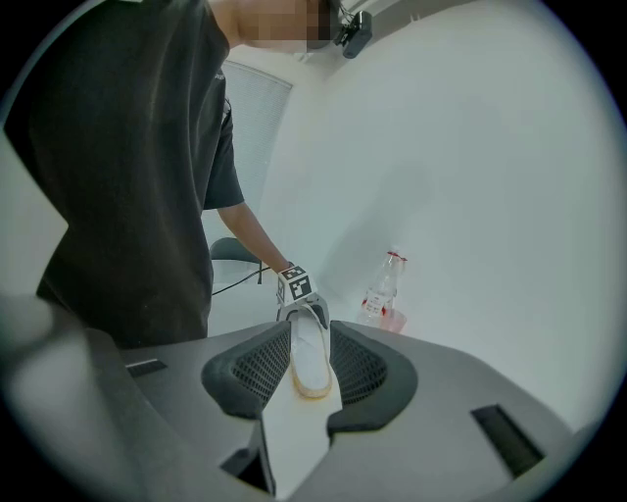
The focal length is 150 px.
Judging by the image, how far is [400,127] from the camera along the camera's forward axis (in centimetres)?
44.5

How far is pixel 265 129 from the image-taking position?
1.067 meters

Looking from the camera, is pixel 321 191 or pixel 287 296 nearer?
pixel 287 296

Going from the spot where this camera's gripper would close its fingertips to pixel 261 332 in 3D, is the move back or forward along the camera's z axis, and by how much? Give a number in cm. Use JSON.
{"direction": "back", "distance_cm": 2.6}

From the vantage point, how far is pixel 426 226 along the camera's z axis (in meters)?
0.401

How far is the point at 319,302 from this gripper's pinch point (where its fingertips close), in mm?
315

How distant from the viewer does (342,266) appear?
69.2 cm

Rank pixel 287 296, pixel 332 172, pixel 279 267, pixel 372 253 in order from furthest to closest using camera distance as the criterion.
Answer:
pixel 332 172 > pixel 372 253 > pixel 279 267 > pixel 287 296

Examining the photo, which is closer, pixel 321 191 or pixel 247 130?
pixel 321 191

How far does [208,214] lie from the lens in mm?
1098

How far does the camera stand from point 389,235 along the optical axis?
513 millimetres

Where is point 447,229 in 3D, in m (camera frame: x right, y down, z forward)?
(0.397, -0.054, 0.348)

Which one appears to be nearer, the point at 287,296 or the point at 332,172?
the point at 287,296

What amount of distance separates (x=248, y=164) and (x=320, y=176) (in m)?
0.736

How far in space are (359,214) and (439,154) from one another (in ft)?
1.262

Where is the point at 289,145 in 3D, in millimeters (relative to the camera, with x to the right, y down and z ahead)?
(-190, -831, 1053)

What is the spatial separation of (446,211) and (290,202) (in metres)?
0.935

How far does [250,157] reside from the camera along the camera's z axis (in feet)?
3.612

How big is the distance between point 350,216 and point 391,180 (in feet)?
0.768

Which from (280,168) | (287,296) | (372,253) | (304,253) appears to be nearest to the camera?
(287,296)

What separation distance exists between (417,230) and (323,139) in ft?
2.553

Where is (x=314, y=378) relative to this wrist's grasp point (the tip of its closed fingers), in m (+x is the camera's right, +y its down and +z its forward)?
(0.011, 0.236, 0.158)

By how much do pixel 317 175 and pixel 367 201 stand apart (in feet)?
1.308

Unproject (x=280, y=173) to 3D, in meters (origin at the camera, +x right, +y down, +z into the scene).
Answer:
(-0.269, -0.628, 1.146)

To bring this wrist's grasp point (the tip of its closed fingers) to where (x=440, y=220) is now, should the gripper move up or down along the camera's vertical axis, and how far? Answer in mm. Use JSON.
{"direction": "up", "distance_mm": 138}

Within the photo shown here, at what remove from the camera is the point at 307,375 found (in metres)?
0.270

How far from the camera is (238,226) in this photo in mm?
386
